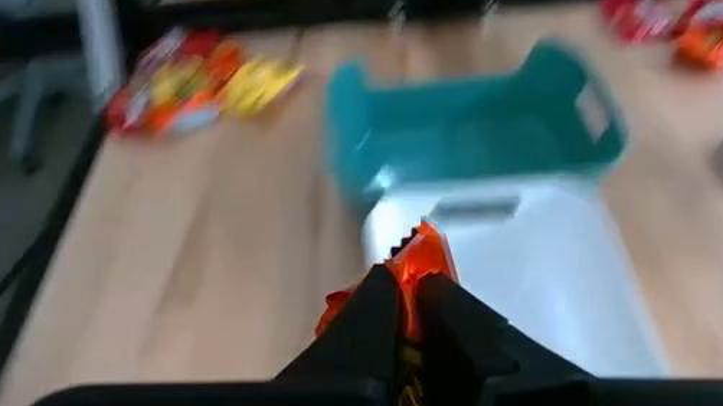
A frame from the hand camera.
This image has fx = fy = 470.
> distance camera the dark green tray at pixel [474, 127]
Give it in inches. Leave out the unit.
17.0
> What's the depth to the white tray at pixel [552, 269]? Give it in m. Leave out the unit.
0.329
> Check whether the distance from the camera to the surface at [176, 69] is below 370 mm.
No
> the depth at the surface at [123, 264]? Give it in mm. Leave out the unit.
382
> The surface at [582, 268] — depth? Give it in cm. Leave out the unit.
29.4
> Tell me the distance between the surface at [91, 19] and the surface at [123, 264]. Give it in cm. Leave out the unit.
29.0
